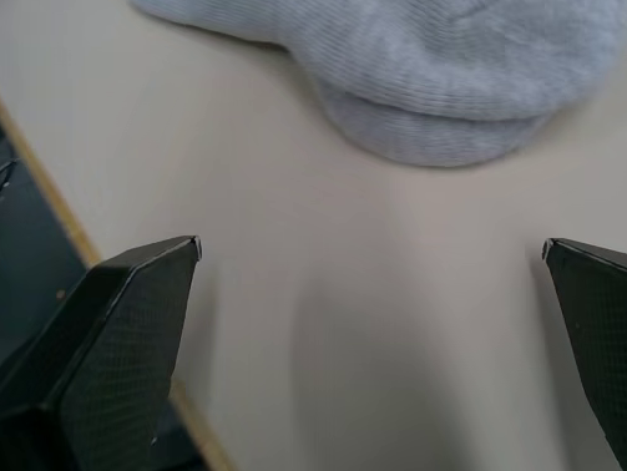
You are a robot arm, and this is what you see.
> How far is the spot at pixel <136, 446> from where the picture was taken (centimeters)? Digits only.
7
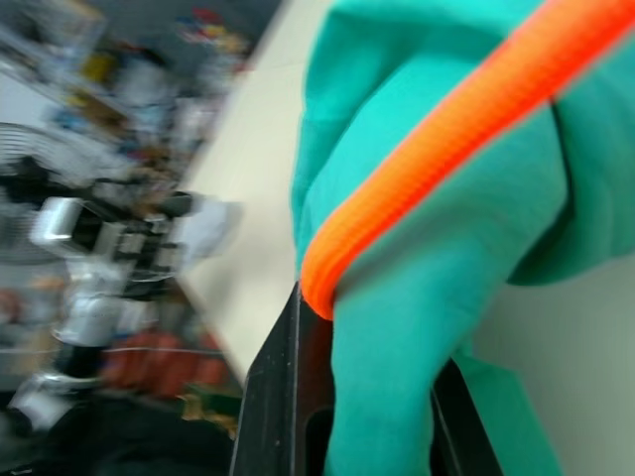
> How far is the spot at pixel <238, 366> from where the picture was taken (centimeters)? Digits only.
38
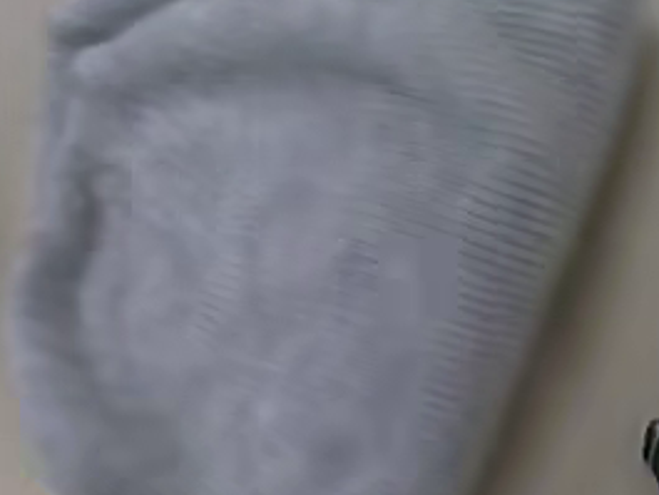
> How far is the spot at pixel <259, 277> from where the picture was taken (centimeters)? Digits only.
14
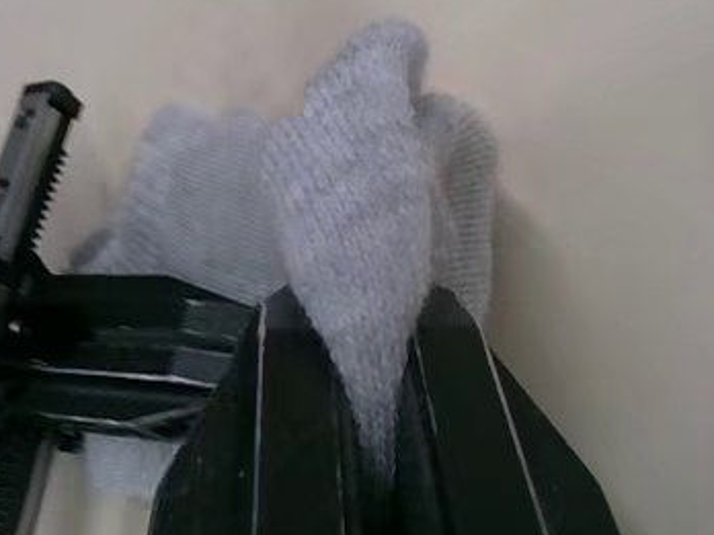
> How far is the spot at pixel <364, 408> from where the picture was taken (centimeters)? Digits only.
7
